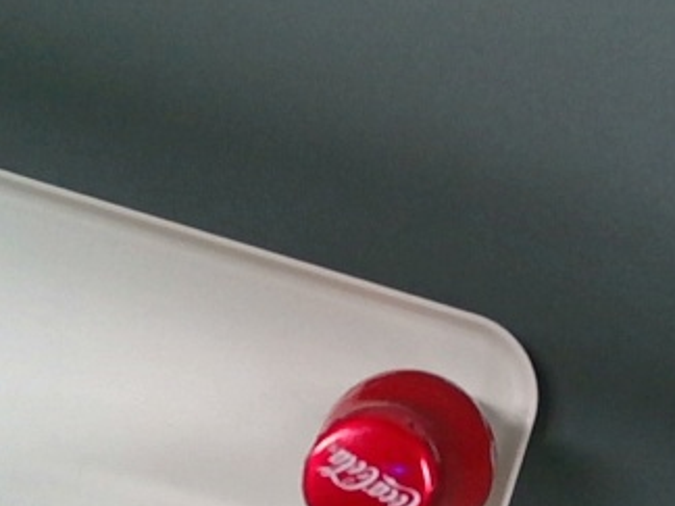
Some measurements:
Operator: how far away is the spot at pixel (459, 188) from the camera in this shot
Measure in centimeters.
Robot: 35.4 centimeters
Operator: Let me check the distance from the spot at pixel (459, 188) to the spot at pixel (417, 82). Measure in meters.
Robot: 0.052 meters
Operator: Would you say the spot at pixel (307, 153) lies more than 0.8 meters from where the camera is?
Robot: no
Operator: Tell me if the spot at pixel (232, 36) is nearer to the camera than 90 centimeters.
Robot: yes
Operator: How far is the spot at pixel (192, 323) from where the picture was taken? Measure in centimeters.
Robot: 35.9 centimeters
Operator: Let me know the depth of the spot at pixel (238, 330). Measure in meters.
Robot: 0.355 meters
